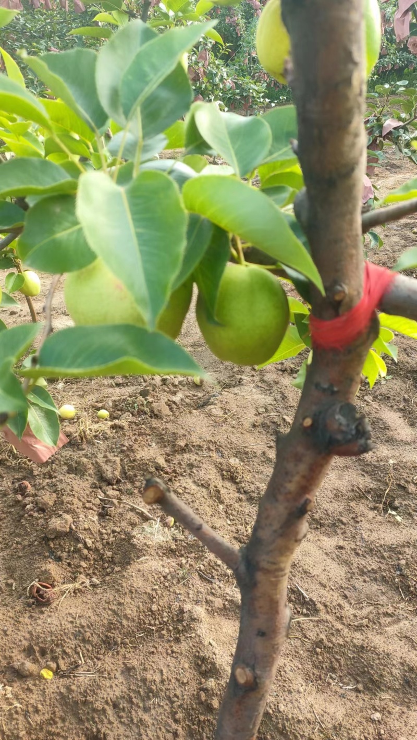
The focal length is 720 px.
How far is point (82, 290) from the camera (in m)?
0.498
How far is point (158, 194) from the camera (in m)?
0.427
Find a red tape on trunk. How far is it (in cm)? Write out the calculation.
Location: (355, 315)
Edge pixels: (320, 348), (390, 271)
Span in the image = sqrt((390 - 320)^2 + (348 - 271)^2) = 104 px
Actual span: about 7.5 cm
Distance = focal length * actual span / span in the image = 720 * 7.5 / 104 = 51.9 cm
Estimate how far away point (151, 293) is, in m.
0.399
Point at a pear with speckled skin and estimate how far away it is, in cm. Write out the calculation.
Location: (245, 316)
Edge pixels: (235, 363), (257, 267)
Span in the image = sqrt((257 - 235)^2 + (363 - 267)^2) = 98 px
Actual span: about 7.3 cm
Distance = focal length * actual span / span in the image = 720 * 7.3 / 98 = 53.6 cm
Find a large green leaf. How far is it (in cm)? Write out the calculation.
Location: (111, 353)
Edge pixels: (23, 370), (196, 363)
Span in the image = sqrt((196 - 23)^2 + (370 - 363)^2) = 173 px
Actual span: about 10.3 cm
Distance = focal length * actual span / span in the image = 720 * 10.3 / 173 = 42.9 cm
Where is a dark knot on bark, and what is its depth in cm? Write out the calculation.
Location: (341, 431)
Edge pixels: (312, 417), (372, 445)
Span in the image = sqrt((372 - 312)^2 + (445 - 417)^2) = 66 px
Actual span: about 5.0 cm
Distance = focal length * actual span / span in the image = 720 * 5.0 / 66 = 54.5 cm
